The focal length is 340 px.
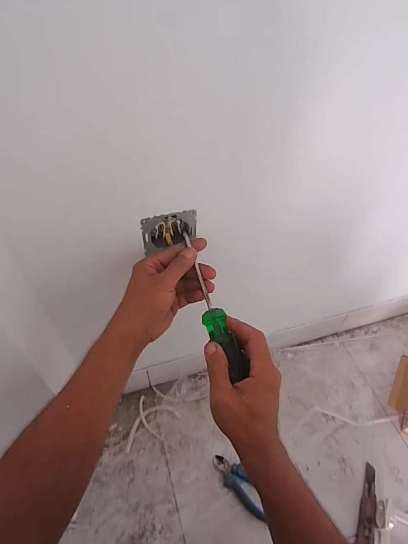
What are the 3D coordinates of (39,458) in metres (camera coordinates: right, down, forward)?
(-0.146, 0.167, 0.301)

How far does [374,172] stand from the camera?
741 mm

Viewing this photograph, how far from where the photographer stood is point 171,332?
793 millimetres

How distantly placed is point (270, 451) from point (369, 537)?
48.6cm

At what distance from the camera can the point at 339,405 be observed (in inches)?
30.50

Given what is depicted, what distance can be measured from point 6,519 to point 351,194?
786 mm

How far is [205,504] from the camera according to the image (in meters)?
0.647

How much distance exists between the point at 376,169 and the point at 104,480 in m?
0.855

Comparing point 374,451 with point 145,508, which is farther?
point 374,451

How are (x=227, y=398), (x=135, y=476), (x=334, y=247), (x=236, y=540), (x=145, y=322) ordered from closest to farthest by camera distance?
(x=227, y=398) → (x=145, y=322) → (x=236, y=540) → (x=135, y=476) → (x=334, y=247)

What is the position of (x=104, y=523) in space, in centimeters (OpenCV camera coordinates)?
(-18.2, 46.2, 61.8)

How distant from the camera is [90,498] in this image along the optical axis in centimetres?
63.6

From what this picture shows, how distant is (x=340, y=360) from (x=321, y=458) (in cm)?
24.3

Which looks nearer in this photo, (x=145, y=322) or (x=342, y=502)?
(x=145, y=322)

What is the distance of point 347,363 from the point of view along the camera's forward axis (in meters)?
0.847

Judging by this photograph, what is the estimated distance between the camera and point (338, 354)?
2.816 feet

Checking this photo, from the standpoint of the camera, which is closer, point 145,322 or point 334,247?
point 145,322

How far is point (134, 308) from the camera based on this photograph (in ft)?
1.244

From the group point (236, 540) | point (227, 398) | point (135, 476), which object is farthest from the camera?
point (135, 476)

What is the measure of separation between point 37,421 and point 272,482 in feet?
0.760

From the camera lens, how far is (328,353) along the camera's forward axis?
85.7 cm

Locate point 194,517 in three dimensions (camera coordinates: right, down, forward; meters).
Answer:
(-0.017, 0.463, 0.635)

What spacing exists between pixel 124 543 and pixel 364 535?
43.8cm
